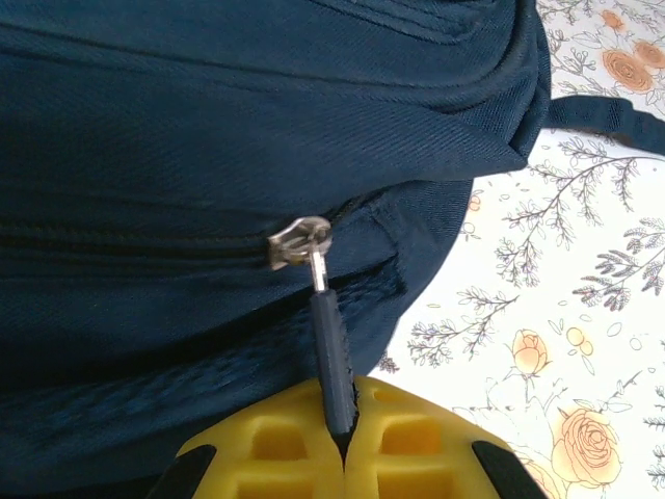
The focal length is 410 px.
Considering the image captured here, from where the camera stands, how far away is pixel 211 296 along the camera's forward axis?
0.316 feet

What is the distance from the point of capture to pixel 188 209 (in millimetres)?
82

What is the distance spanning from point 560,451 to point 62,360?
0.164 meters

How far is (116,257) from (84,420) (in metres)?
0.037

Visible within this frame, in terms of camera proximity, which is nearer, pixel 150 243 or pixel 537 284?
pixel 150 243

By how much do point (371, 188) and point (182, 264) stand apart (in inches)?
1.87

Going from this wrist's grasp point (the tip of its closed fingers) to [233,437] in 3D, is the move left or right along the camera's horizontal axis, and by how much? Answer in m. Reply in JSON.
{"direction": "left", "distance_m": 0.019}

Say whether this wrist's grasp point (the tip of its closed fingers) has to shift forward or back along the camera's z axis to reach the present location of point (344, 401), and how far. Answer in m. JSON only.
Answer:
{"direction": "back", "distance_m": 0.022}

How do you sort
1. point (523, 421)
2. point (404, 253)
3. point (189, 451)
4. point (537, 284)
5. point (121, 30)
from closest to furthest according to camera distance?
1. point (189, 451)
2. point (121, 30)
3. point (404, 253)
4. point (523, 421)
5. point (537, 284)

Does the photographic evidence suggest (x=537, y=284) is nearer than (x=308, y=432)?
No

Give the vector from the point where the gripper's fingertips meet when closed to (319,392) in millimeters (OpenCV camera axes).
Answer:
(-5, -6, -13)

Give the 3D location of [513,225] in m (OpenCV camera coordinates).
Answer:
(0.083, -0.012, 0.189)

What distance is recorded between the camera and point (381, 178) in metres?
0.098

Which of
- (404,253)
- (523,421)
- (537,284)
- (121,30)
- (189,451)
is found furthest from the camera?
(537,284)

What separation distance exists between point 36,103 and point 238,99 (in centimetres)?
3.6

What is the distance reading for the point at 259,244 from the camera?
9.0cm

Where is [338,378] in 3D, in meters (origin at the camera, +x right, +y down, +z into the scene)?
(0.000, 0.024, 0.075)

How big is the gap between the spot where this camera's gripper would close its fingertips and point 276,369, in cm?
1.7

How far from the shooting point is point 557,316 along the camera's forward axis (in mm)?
173

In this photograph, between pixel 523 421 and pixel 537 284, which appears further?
pixel 537 284

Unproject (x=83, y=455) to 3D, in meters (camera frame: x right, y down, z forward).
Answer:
(-0.056, 0.046, 0.089)

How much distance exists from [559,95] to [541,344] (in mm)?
162

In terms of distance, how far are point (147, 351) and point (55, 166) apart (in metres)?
0.046

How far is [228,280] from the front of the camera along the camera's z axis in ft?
0.309

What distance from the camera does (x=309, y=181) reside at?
0.290 ft

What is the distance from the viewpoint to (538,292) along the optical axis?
6.94 inches

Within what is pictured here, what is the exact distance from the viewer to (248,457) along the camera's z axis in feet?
0.214
